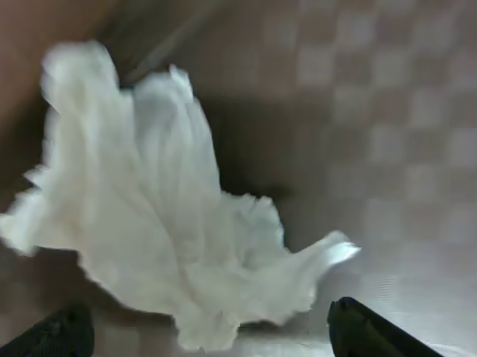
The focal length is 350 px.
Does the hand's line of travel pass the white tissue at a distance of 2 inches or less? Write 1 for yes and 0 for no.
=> 1
